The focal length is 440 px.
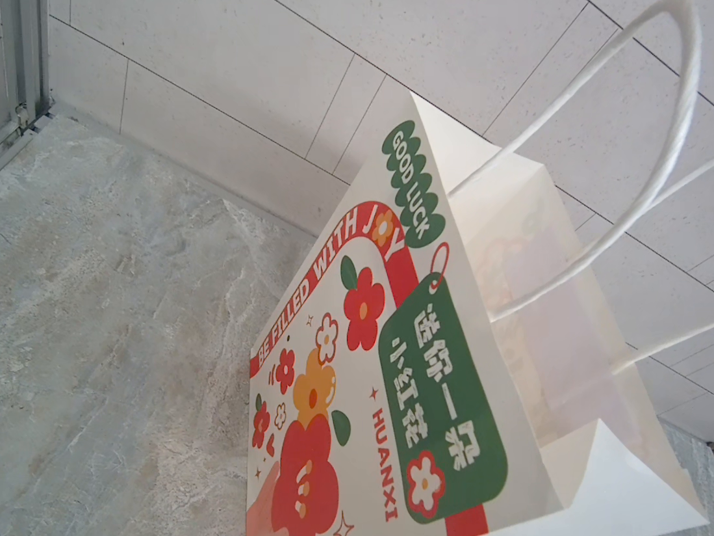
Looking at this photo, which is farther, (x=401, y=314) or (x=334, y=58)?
(x=334, y=58)

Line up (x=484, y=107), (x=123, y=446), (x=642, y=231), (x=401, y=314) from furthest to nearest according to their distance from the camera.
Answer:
(x=642, y=231), (x=484, y=107), (x=123, y=446), (x=401, y=314)

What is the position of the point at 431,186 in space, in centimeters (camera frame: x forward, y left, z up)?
(21.9, -3.4, 3.4)

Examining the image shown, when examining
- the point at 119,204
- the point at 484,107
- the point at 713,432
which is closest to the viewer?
the point at 119,204

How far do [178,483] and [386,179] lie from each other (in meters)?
0.260

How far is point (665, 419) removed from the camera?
0.808 metres

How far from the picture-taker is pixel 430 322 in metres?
0.192

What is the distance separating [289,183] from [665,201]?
0.442 metres

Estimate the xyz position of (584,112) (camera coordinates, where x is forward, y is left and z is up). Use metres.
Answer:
(0.495, -0.228, 0.143)

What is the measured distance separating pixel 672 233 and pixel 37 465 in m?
0.697

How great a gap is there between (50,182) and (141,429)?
0.835ft

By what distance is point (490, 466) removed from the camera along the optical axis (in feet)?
0.478

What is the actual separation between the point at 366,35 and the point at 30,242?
359 millimetres

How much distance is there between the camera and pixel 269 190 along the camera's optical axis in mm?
570

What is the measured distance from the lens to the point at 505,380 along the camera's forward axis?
5.94 inches

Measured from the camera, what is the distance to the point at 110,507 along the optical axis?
280 millimetres

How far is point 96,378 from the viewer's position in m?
0.329

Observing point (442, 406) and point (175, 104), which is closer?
point (442, 406)

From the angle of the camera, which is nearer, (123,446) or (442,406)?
(442,406)

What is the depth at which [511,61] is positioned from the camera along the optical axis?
1.533 ft

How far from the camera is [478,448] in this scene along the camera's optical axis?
152 millimetres

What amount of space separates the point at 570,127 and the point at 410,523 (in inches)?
17.84

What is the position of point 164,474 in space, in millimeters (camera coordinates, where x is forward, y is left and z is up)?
(311, 151, -150)
